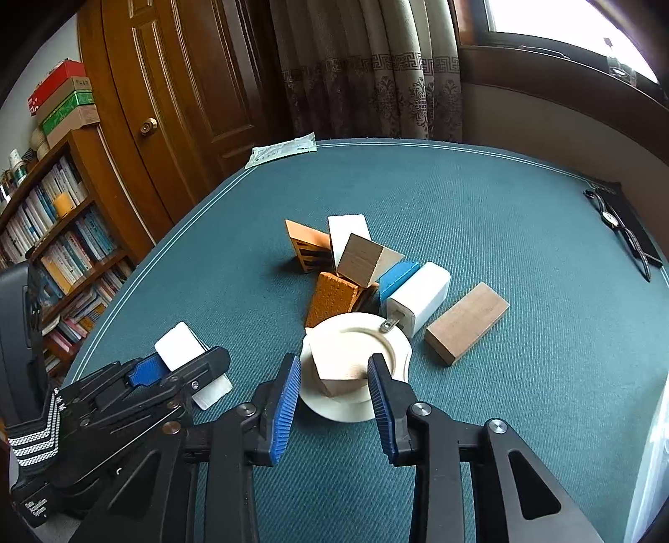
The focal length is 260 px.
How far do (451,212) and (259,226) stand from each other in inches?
8.52

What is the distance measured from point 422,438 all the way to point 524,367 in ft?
0.376

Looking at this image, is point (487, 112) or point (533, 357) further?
point (487, 112)

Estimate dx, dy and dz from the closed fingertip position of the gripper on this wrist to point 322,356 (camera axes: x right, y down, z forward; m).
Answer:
(-0.008, -0.004, 0.005)

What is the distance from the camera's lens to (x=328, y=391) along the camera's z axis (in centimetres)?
12.4

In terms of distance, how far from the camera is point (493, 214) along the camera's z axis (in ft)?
0.752

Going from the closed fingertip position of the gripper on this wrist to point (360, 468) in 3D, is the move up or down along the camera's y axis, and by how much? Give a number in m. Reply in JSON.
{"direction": "down", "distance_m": 0.058}

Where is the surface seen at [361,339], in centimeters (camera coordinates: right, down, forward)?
(1.4, 2.6, 14.7)

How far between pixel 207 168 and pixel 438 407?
1099 millimetres

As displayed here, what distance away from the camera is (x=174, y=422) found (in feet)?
0.215

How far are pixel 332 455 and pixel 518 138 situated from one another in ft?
2.257

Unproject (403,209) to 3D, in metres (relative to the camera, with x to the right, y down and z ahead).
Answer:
(0.072, -0.090, 0.258)

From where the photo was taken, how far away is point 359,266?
0.162 meters

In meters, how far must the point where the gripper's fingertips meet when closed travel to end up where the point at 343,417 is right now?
0.028

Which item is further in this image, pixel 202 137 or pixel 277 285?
pixel 202 137

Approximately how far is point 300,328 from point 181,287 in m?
0.159

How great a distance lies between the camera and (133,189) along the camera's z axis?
734 millimetres

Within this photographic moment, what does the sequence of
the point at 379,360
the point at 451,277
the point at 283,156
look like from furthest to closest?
1. the point at 283,156
2. the point at 451,277
3. the point at 379,360

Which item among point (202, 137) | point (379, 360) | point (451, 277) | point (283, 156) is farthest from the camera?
point (202, 137)

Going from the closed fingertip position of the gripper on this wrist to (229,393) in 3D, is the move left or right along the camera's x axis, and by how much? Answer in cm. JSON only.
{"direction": "left", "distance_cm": 7.5}

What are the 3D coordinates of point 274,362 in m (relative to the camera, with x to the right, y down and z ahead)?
(-0.042, 0.047, 0.169)

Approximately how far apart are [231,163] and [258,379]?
3.347ft

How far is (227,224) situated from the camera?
1.019ft

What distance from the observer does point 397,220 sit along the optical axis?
9.73 inches

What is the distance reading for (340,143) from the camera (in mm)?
435

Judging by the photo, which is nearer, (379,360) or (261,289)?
(379,360)

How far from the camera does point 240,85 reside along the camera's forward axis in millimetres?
709
